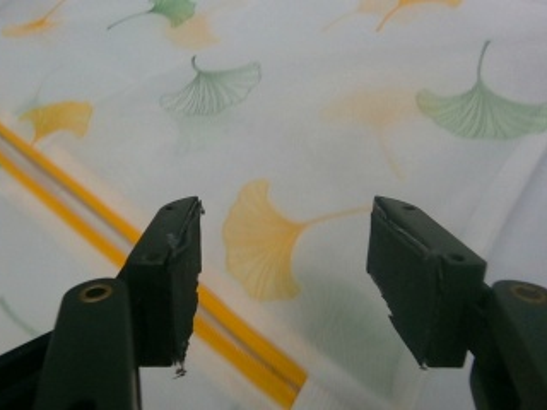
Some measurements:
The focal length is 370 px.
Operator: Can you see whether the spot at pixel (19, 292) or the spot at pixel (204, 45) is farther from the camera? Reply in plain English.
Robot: The spot at pixel (204, 45) is the farther one.
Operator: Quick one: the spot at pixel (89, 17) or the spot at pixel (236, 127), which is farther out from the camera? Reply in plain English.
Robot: It would be the spot at pixel (89, 17).
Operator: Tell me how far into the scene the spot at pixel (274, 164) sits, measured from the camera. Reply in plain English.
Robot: Maybe 6.9 inches.
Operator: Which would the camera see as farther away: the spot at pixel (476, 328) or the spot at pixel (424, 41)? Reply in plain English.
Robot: The spot at pixel (424, 41), by depth.
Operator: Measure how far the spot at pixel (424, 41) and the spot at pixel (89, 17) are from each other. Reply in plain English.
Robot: About 9.2 inches.
